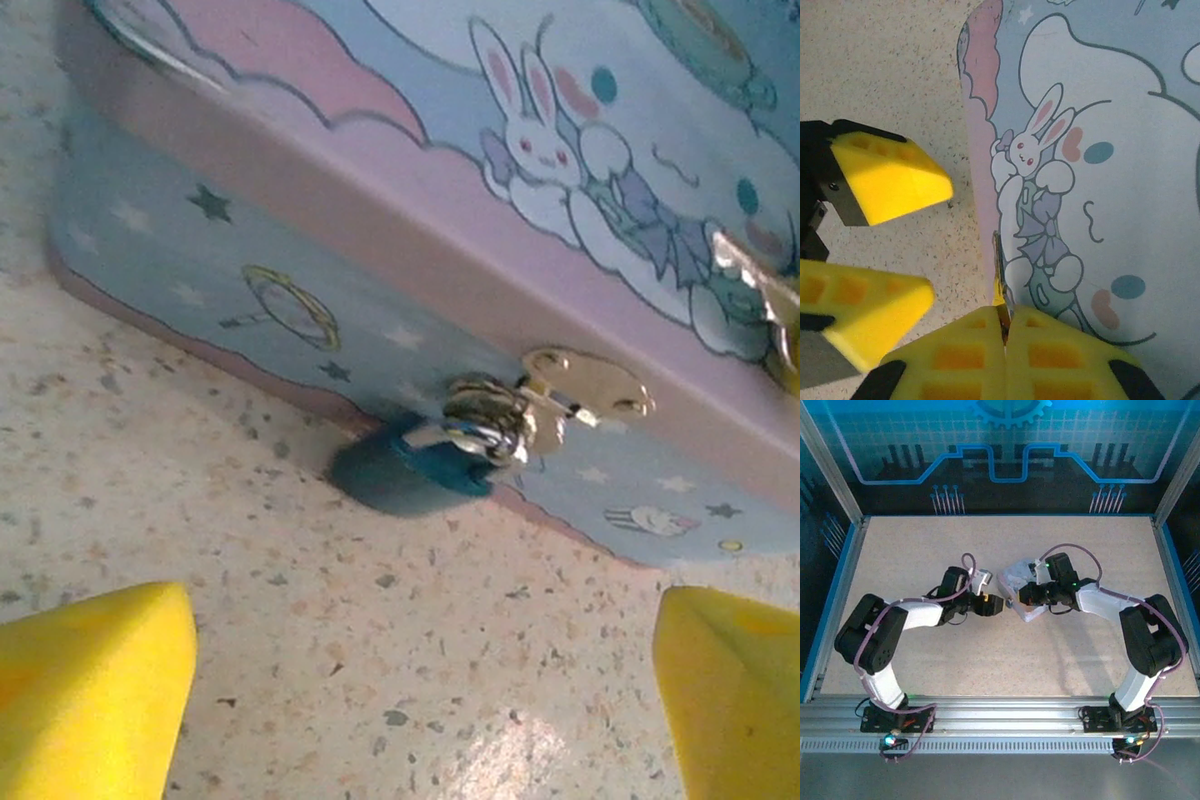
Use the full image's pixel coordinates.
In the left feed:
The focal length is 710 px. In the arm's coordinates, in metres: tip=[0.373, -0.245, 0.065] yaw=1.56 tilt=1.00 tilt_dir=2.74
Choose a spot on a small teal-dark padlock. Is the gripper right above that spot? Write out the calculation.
Small teal-dark padlock: at (400, 467)
Where the gripper would land: (285, 639)
Gap right in the image ≈ 0.013 m
Gap up in the image ≈ 0.030 m
Image right, in the arm's axes = (cos(yaw), sin(yaw)) = (cos(1.56), sin(1.56)) = (0.011, 1.000)
Image up, in the arm's axes = (-sin(yaw), cos(yaw)) = (-1.000, 0.011)
Move = gap right * image right + gap up * image up = 0.013 * (0.011, 1.000) + 0.030 * (-1.000, 0.011) = (-0.030, 0.013) m
New position = tip + move = (0.373, -0.245) + (-0.030, 0.013) = (0.343, -0.232) m
Length of the move = sqrt((-0.030)^2 + 0.013^2) = 0.033 m
Lined up (within 0.02 m)? 0.033 >= 0.02, so no
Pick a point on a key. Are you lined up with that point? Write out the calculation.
Key: at (749, 276)
Where the gripper would land: (285, 639)
Gap right in the image ≈ 0.044 m
Gap up in the image ≈ 0.051 m
Image right, in the arm's axes = (cos(yaw), sin(yaw)) = (cos(1.56), sin(1.56)) = (0.011, 1.000)
Image up, in the arm's axes = (-sin(yaw), cos(yaw)) = (-1.000, 0.011)
Move = gap right * image right + gap up * image up = 0.044 * (0.011, 1.000) + 0.051 * (-1.000, 0.011) = (-0.051, 0.045) m
New position = tip + move = (0.373, -0.245) + (-0.051, 0.045) = (0.322, -0.200) m
Length of the move = sqrt((-0.051)^2 + 0.045^2) = 0.068 m
Lined up (within 0.02 m)? 0.068 >= 0.02, so no
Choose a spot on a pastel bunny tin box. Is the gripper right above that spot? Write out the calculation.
Pastel bunny tin box: at (379, 147)
Where the gripper would land: (285, 639)
Gap right in the image ≈ -0.020 m (measured in the arm's xy plane; from this camera angle, the point appears right of the landing spot)
Gap up in the image ≈ 0.053 m
Image right, in the arm's axes = (cos(yaw), sin(yaw)) = (cos(1.56), sin(1.56)) = (0.011, 1.000)
Image up, in the arm's axes = (-sin(yaw), cos(yaw)) = (-1.000, 0.011)
Move = gap right * image right + gap up * image up = -0.020 * (0.011, 1.000) + 0.053 * (-1.000, 0.011) = (-0.053, -0.019) m
New position = tip + move = (0.373, -0.245) + (-0.053, -0.019) = (0.320, -0.264) m
Length of the move = sqrt((-0.053)^2 + (-0.019)^2) = 0.056 m
Lined up (within 0.02 m)? 0.056 >= 0.02, so no
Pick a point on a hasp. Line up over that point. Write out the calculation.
Hasp: at (581, 385)
Where the gripper would land: (285, 639)
Gap right in the image ≈ 0.021 m
Gap up in the image ≈ 0.034 m
Image right, in the arm's axes = (cos(yaw), sin(yaw)) = (cos(1.56), sin(1.56)) = (0.011, 1.000)
Image up, in the arm's axes = (-sin(yaw), cos(yaw)) = (-1.000, 0.011)
Move = gap right * image right + gap up * image up = 0.021 * (0.011, 1.000) + 0.034 * (-1.000, 0.011) = (-0.034, 0.021) m
New position = tip + move = (0.373, -0.245) + (-0.034, 0.021) = (0.339, -0.224) m
Length of the move = sqrt((-0.034)^2 + 0.021^2) = 0.040 m
Already lined up (within 0.02 m)? 0.040 >= 0.02, so no
